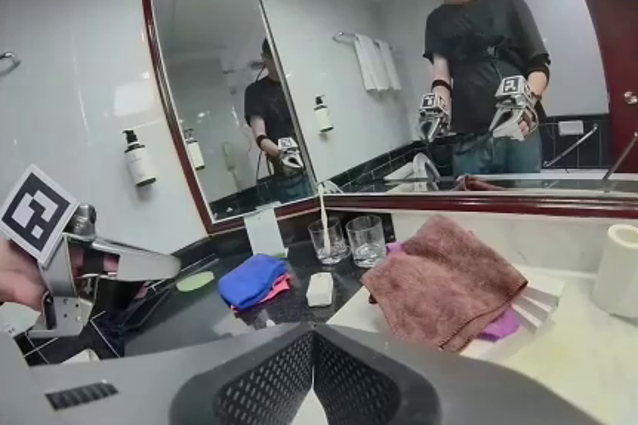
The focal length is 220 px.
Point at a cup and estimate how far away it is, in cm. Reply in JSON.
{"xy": [364, 231], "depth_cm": 44.1}
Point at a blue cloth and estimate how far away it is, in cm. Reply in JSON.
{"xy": [252, 279], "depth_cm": 49.8}
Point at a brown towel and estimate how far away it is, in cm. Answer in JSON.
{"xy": [440, 289], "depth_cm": 23.1}
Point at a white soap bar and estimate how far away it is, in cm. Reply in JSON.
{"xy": [321, 282], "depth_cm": 41.8}
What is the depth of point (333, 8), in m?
1.111
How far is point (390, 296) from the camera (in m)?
0.266
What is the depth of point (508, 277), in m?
0.194
